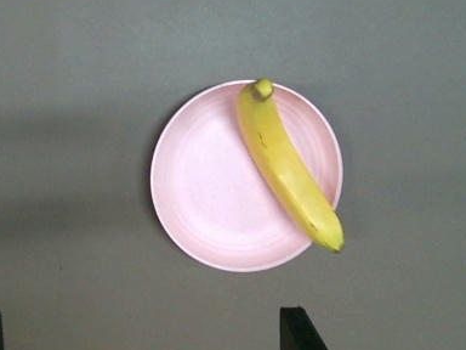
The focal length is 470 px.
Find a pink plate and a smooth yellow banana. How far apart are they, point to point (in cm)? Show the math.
Pink plate: pixel (216, 207), depth ≈ 49.4 cm
Smooth yellow banana: pixel (279, 162), depth ≈ 44.6 cm
Gap across the image ≈ 7.4 cm
Depth gap = 49.4 − 44.6 = 4.8 cm
Distance = √(gap across the image² + depth gap²) = √(7.4² + 4.8²) = 8.8 cm
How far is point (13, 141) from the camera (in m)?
0.473
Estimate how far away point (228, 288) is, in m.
0.514
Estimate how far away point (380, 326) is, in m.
0.536
